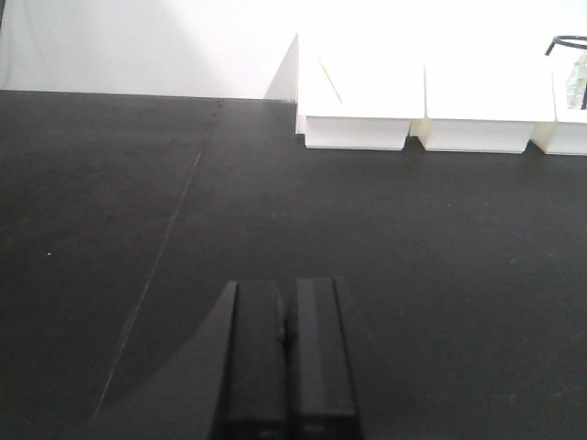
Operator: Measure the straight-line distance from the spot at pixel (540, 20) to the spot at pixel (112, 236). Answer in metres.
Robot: 0.703 m
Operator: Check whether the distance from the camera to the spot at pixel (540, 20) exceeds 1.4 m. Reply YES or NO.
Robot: NO
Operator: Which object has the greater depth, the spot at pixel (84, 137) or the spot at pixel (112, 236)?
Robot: The spot at pixel (84, 137)
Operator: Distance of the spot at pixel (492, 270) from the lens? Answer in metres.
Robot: 0.388 m
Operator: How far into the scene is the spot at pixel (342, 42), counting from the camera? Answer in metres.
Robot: 0.669 m
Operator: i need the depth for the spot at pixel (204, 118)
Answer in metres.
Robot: 0.683 m
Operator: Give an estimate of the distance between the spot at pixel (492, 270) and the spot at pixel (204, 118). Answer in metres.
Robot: 0.456 m
